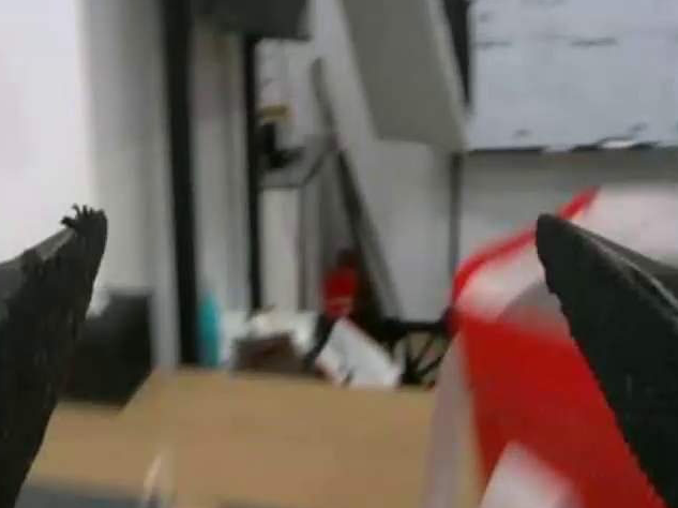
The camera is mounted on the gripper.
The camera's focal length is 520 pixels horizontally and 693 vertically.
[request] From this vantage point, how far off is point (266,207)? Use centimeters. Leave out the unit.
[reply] 182.3
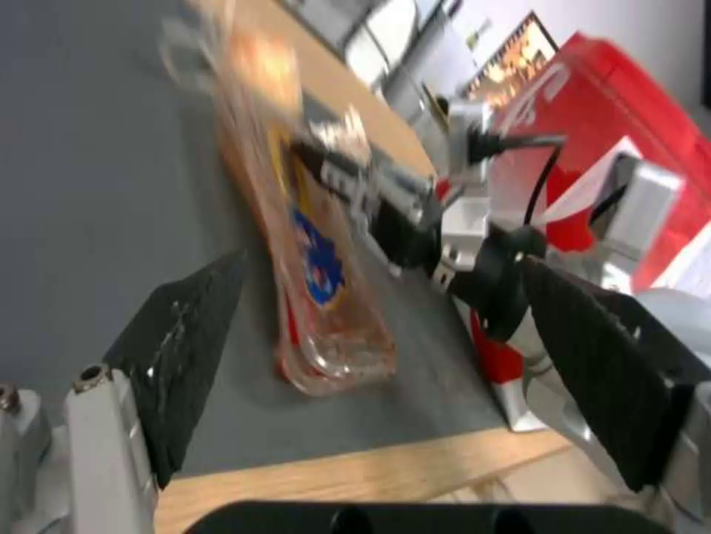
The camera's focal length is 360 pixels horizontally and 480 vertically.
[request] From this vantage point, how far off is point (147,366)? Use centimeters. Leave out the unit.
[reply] 7.2
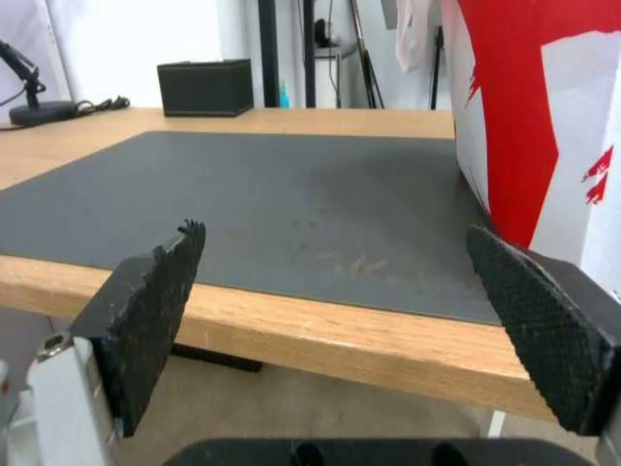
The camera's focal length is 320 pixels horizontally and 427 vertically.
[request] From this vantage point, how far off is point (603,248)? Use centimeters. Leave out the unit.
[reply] 18.6
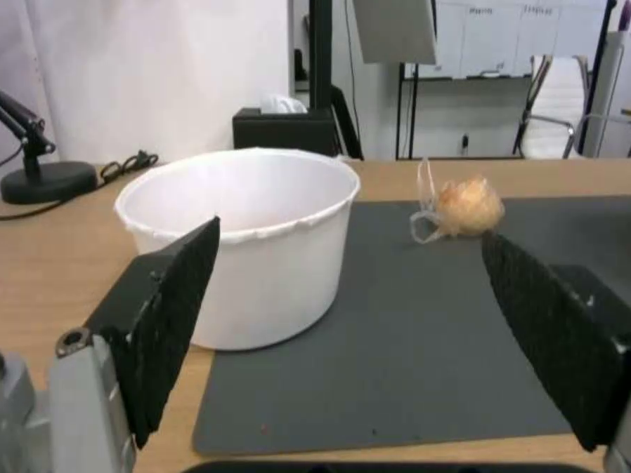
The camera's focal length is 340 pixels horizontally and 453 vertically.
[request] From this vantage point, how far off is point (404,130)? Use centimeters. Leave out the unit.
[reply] 306.7
